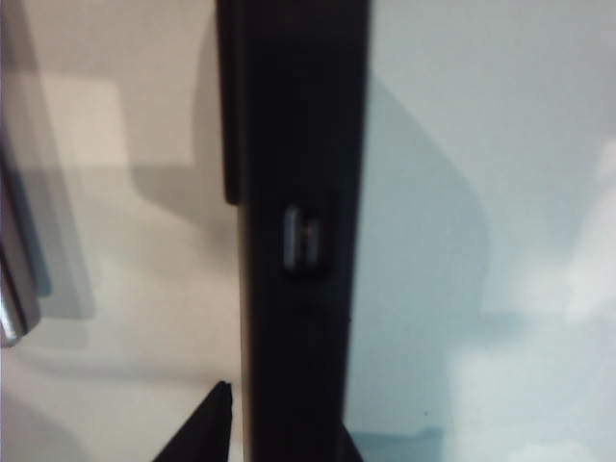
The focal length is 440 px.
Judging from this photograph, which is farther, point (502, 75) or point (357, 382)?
point (357, 382)

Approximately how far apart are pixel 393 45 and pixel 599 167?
0.191 feet

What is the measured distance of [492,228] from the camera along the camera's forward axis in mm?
117

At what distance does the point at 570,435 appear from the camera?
0.458 ft

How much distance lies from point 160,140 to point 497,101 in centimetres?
8.7

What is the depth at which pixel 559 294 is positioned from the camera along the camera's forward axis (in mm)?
121

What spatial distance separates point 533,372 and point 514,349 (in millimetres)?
10

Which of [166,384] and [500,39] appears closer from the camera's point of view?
[500,39]

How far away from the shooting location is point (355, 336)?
0.445 ft

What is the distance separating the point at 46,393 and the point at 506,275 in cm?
16.6

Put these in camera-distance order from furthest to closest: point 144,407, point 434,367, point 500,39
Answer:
point 144,407 > point 434,367 > point 500,39

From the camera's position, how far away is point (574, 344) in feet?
0.416

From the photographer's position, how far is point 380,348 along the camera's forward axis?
137 millimetres

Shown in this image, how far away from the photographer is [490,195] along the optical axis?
0.372 ft

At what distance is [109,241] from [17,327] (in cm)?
3.6

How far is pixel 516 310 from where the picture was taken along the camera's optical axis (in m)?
0.125

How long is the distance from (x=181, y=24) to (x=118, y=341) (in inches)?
4.06

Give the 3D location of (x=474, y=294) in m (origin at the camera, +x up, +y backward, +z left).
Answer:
(-0.018, -0.125, -0.046)

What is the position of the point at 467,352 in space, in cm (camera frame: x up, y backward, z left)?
(-3.7, -13.3, -4.6)

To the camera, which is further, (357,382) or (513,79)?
(357,382)

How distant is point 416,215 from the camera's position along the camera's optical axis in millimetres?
118

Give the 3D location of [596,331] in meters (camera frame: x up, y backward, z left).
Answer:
(-0.029, -0.124, -0.080)

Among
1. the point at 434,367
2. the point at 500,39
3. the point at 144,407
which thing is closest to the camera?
the point at 500,39
